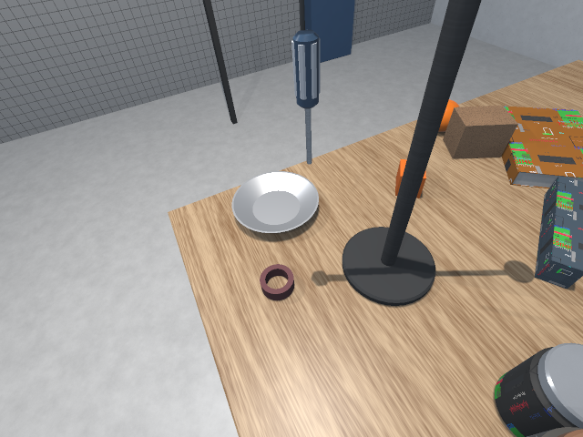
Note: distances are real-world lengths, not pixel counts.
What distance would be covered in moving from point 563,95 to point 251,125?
5.409 feet

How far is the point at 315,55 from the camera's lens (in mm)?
226

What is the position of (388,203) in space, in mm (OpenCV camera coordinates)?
(168, -26, 537)

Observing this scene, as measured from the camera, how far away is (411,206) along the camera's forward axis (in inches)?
13.69

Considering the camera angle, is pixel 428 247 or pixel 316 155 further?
pixel 316 155

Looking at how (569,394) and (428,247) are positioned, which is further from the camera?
(428,247)

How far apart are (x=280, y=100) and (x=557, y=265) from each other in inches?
83.80

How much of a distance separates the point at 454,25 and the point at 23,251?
74.00 inches

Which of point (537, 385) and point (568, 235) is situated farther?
point (568, 235)

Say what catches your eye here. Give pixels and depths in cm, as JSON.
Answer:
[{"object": "box", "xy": [561, 234], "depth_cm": 41.9}, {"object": "screwdriver", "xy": [307, 76], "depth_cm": 23.6}]

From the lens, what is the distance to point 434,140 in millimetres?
285

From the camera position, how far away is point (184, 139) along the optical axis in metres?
2.00

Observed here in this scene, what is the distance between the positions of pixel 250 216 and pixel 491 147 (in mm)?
467

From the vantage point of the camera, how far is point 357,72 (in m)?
2.49

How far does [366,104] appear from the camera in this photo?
7.059 ft

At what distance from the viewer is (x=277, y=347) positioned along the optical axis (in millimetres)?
387

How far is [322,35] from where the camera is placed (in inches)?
98.60

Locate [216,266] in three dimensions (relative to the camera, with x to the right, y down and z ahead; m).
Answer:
(-0.115, 0.073, 0.473)
